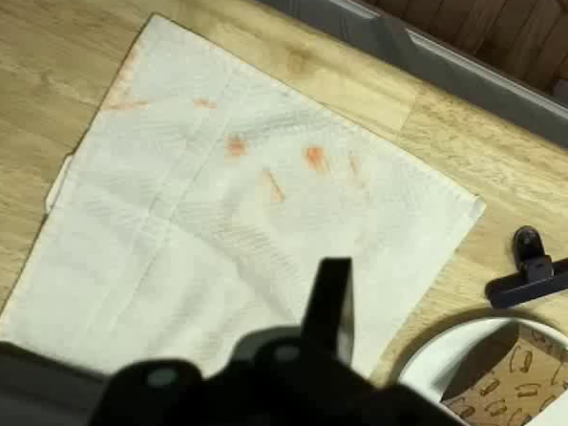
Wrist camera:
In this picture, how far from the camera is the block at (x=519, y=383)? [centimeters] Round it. Around 54 cm.
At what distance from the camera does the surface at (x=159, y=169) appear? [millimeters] Around 514 mm.
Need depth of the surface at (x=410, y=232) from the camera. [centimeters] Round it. It's roughly 53 cm from the lens.
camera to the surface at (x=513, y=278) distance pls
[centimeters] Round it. That's 54 cm.
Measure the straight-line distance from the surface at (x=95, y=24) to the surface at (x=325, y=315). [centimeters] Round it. About 39 cm, straight-line.
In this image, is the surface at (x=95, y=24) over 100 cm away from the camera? no
